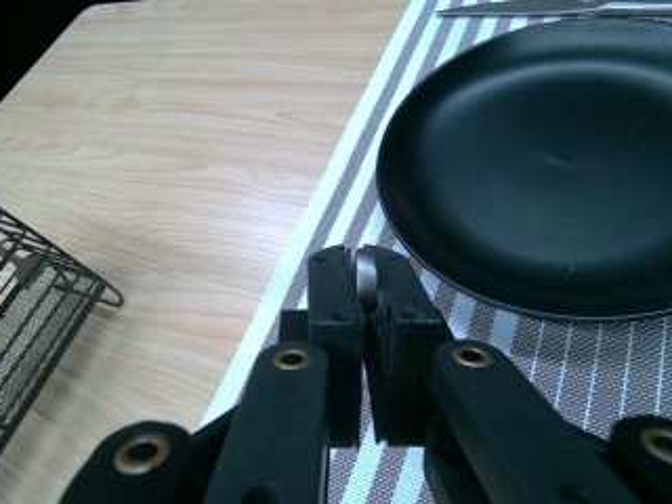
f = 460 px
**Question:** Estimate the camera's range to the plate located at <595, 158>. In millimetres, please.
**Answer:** I'd estimate 272mm.

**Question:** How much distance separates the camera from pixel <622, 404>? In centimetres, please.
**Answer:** About 21.1cm from the camera.

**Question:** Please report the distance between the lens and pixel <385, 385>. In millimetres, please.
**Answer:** Roughly 83mm.

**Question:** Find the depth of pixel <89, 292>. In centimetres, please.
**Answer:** Looks like 29.8cm.

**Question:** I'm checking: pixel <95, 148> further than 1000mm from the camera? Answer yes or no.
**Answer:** No.

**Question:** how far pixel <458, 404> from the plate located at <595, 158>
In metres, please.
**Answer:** It's about 0.259m.

